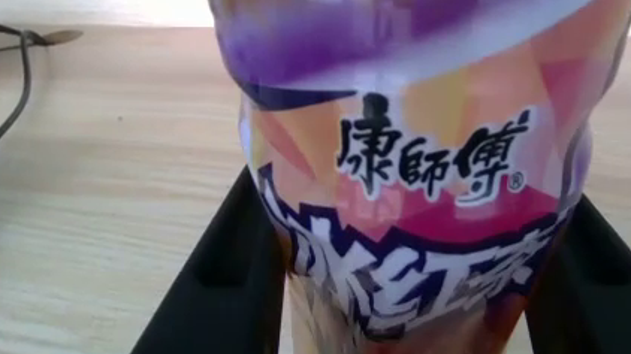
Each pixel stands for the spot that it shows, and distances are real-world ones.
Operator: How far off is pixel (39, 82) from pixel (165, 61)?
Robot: 112 millimetres
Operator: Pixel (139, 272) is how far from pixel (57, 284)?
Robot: 40 millimetres
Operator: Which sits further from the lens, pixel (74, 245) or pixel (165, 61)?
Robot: pixel (165, 61)
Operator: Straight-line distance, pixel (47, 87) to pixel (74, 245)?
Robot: 240 millimetres
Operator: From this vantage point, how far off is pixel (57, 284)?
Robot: 257 millimetres
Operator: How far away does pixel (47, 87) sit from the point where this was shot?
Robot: 458 millimetres
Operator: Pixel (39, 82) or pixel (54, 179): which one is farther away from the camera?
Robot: pixel (39, 82)
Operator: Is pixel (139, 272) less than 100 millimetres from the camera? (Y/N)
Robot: N
